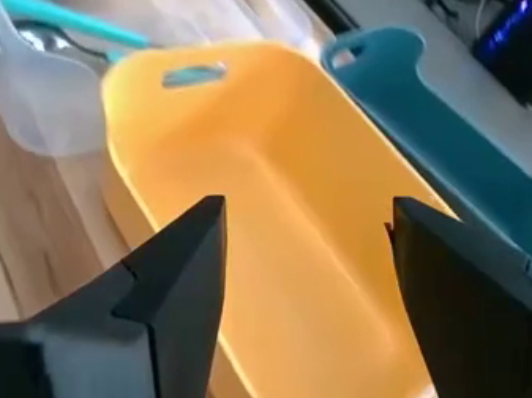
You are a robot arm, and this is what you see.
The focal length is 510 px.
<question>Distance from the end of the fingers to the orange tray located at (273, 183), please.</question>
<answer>The fingertips are 23.0 centimeters from the orange tray located at (273, 183).</answer>
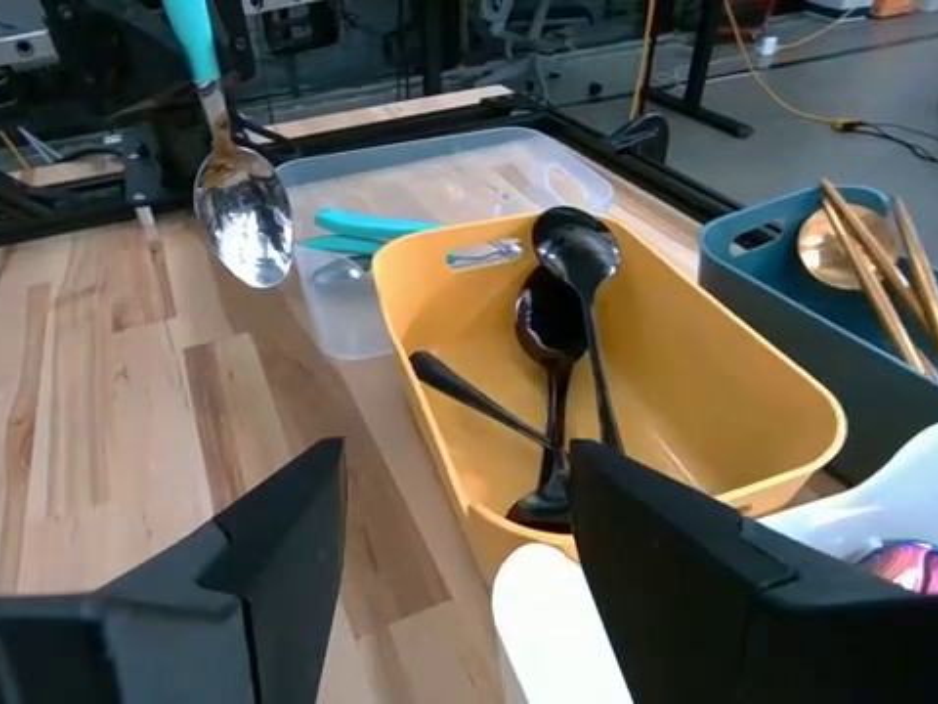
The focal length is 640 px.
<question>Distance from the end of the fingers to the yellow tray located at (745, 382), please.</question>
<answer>The fingertips are 20.8 centimeters from the yellow tray located at (745, 382).</answer>
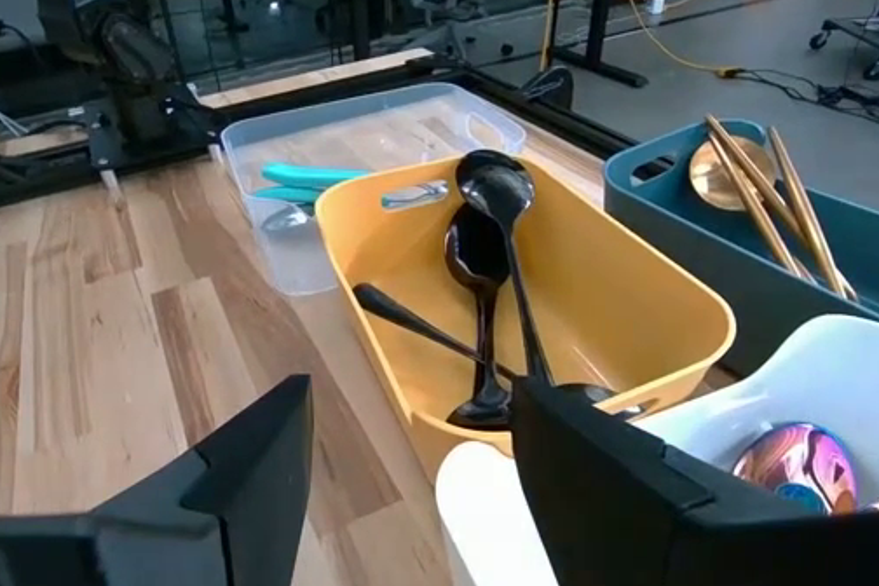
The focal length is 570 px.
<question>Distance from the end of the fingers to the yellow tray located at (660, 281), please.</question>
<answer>The fingertips are 20.4 centimeters from the yellow tray located at (660, 281).</answer>
